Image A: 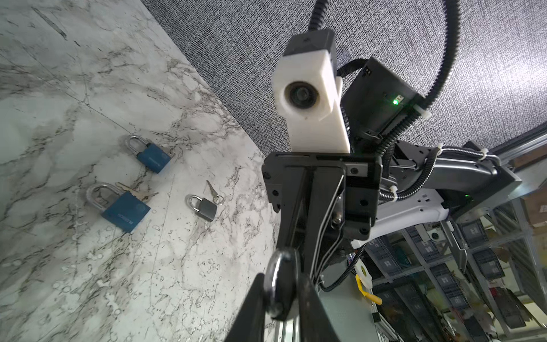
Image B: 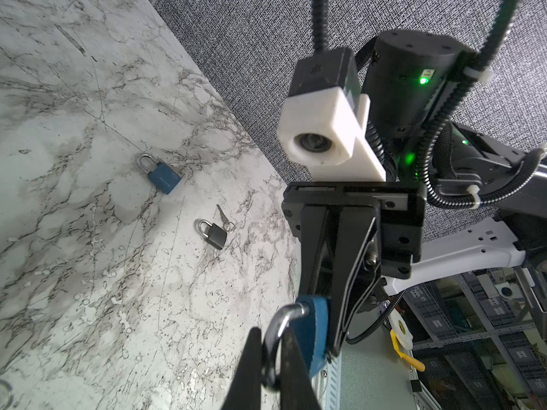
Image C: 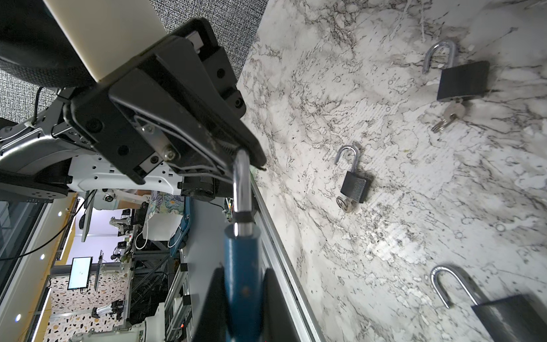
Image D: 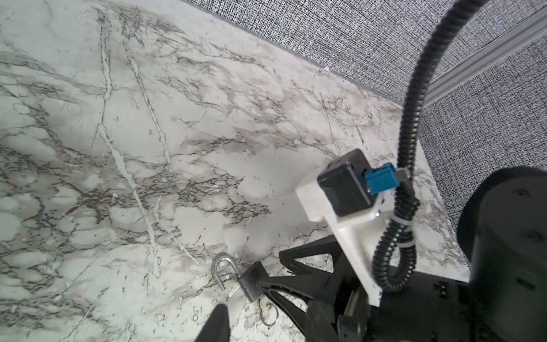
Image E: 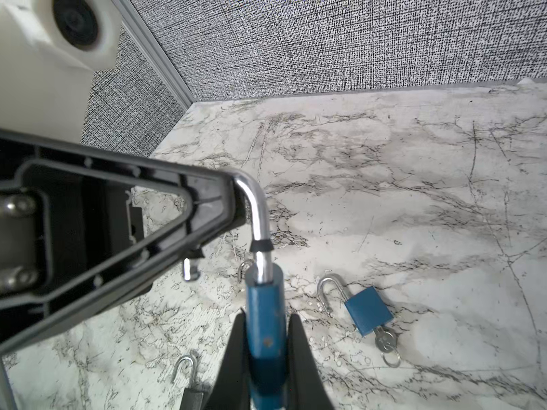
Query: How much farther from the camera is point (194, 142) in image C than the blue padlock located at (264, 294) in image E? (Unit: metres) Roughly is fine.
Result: 0.02 meters.
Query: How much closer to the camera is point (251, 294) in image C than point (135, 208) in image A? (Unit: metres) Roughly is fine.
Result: 0.16 meters.
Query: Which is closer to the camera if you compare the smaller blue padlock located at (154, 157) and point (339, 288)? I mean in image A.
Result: The smaller blue padlock located at (154, 157).
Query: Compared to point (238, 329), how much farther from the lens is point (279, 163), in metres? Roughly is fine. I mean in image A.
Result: 0.11 meters.
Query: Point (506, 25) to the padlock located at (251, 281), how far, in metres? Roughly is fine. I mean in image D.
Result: 0.80 meters.
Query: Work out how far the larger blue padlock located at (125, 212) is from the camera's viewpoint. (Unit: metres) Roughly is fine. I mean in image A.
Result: 0.23 meters.
